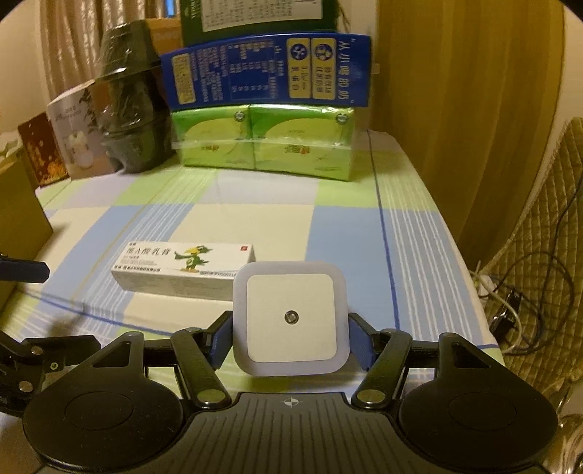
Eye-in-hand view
Which is nearer in depth, pixel (x=406, y=189) or pixel (x=433, y=268)? Reply in plain English.
Pixel (x=433, y=268) is closer.
Roughly how much farther back than pixel (x=249, y=173) is pixel (x=478, y=163)? Reply in plain English.
The gap is 139 mm.
camera to pixel (x=448, y=59) longer than camera to pixel (x=206, y=89)?
Yes.
Given 570 mm, is pixel (x=217, y=125) nearer the camera than that?
Yes.
What's the length of the vector from pixel (x=448, y=59) to pixel (x=478, y=163)? Reply in plain English.
The distance is about 256 mm.
